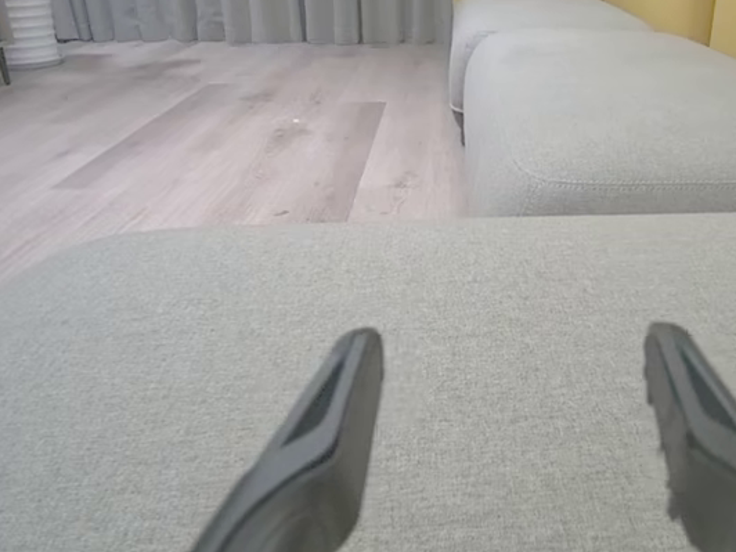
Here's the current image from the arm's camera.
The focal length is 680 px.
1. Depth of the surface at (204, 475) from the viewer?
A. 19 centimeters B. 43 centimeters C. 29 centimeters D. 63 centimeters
C
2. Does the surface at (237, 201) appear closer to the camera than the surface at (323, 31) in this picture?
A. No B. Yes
B
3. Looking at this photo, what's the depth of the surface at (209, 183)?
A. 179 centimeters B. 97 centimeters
A
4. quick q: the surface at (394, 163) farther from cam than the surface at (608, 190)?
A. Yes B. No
A
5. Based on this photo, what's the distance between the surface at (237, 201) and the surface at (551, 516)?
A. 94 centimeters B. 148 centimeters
B
